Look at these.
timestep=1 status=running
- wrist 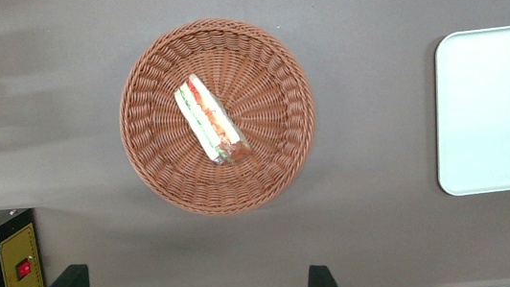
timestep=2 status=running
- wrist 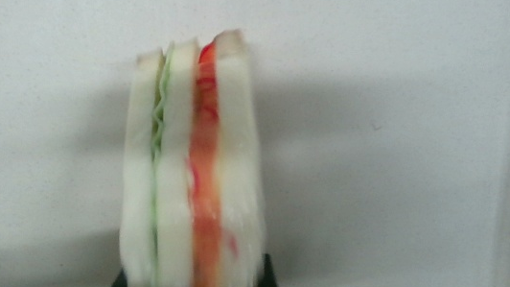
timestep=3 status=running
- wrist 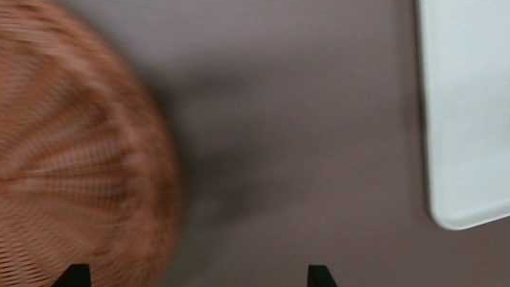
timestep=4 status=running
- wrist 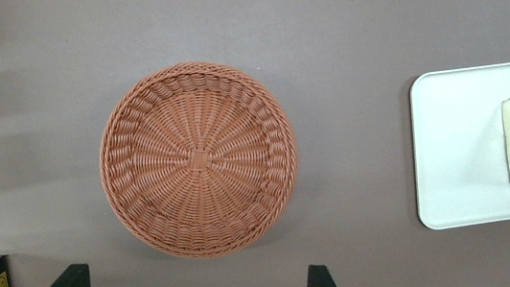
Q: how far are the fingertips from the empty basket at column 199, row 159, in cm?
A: 43.5
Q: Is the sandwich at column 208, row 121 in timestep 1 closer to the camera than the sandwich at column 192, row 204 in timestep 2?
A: Nope
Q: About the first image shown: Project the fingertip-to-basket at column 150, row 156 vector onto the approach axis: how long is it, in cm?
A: 43.4
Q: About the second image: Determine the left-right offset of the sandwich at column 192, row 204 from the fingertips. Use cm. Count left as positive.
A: +0.1
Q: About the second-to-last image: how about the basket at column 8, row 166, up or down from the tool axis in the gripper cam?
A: up
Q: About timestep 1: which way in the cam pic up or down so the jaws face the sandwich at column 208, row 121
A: up
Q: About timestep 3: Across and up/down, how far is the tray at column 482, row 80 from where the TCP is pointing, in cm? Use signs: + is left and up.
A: (-22.7, +8.7)
